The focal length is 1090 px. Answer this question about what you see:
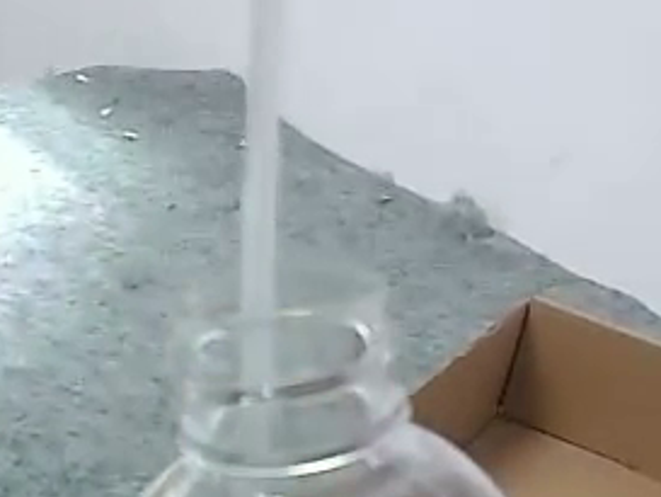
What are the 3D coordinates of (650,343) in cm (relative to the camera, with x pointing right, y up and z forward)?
(12.0, -3.5, 40.8)

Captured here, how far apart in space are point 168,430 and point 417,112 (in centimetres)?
35.1

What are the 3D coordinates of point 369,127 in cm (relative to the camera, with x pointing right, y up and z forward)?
(2.5, 7.7, 71.6)

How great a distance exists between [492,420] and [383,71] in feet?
1.000

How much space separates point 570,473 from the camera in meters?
0.421

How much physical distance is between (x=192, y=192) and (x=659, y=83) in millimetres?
251

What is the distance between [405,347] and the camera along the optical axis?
0.506 metres

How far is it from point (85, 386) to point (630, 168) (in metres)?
0.324

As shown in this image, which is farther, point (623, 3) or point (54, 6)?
point (54, 6)

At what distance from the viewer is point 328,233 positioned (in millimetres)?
614

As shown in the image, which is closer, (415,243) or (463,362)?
(463,362)

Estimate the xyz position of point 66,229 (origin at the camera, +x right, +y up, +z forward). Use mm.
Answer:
(-128, 9, 534)

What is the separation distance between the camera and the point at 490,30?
63.5 centimetres

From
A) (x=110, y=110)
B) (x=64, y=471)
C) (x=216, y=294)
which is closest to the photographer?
(x=64, y=471)

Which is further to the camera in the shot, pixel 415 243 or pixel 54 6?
pixel 54 6

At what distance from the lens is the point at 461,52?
0.652m

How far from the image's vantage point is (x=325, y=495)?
115mm

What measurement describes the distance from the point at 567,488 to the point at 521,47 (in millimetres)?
292

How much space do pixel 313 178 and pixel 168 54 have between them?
8.62 inches

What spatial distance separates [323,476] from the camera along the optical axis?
0.116 meters

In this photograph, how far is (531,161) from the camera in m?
0.633

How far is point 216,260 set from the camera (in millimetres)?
529

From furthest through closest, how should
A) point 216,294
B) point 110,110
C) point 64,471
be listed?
1. point 110,110
2. point 216,294
3. point 64,471
